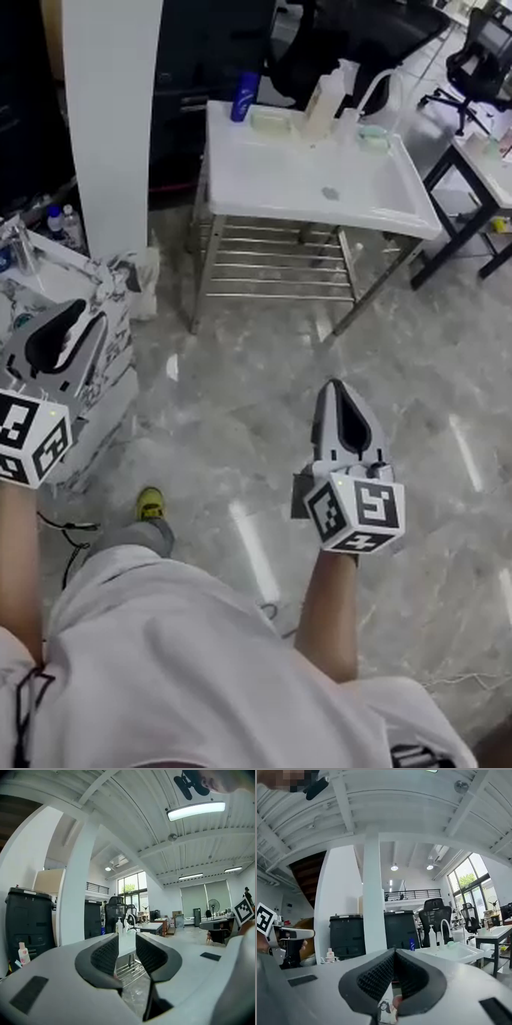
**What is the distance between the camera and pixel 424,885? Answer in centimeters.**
727 cm

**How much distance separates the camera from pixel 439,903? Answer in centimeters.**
121 cm

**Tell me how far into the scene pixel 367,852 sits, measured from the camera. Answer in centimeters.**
121 cm

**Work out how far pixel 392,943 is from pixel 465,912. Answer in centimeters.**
238 cm

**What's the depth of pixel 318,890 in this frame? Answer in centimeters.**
132 cm

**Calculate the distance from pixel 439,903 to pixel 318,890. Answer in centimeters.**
192 cm

